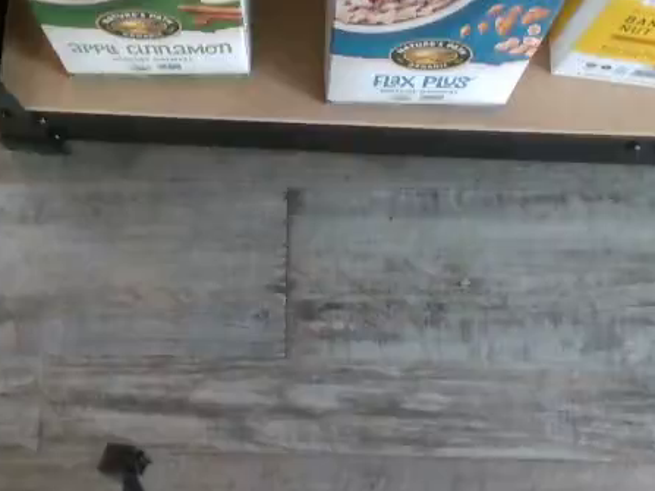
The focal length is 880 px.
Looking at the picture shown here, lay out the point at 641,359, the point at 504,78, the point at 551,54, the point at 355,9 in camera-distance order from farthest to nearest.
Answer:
the point at 641,359
the point at 551,54
the point at 504,78
the point at 355,9

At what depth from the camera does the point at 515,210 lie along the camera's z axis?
0.69 meters

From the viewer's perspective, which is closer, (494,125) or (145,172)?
(494,125)

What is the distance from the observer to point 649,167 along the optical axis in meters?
0.70

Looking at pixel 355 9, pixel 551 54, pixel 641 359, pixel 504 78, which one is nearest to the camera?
pixel 355 9

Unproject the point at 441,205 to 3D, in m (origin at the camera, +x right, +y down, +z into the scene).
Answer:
(0.089, -0.031, 0.687)

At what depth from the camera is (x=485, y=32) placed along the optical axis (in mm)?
515

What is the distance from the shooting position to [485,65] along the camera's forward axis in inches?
21.78

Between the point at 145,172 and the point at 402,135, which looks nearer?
the point at 402,135

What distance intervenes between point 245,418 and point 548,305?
0.800ft

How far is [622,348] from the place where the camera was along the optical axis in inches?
26.31

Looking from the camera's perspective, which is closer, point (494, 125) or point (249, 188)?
point (494, 125)

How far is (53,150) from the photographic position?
2.227 feet

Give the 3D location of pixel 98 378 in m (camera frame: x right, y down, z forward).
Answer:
(-0.170, 0.099, 0.655)

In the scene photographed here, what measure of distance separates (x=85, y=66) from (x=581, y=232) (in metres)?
0.39

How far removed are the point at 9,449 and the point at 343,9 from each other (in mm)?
400

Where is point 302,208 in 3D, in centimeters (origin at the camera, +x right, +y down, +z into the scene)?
(-1.9, -2.8, 68.4)

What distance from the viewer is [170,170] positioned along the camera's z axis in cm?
68.8

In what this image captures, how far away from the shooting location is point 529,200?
0.69 meters

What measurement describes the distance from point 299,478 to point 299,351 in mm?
92

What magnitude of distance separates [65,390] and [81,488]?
7.2cm

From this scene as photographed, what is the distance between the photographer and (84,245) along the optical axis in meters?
0.68

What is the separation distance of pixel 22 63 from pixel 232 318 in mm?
234
